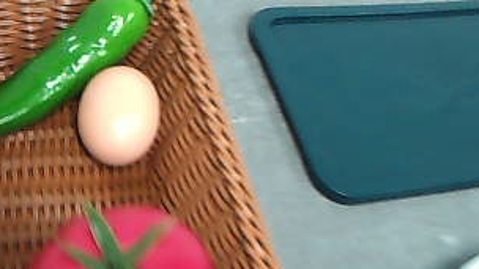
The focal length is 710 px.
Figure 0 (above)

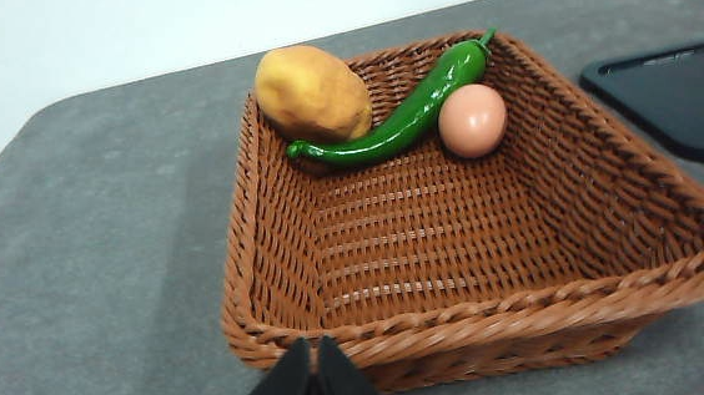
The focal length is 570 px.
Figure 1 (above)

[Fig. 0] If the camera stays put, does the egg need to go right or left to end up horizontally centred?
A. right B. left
A

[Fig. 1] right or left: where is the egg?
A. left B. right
B

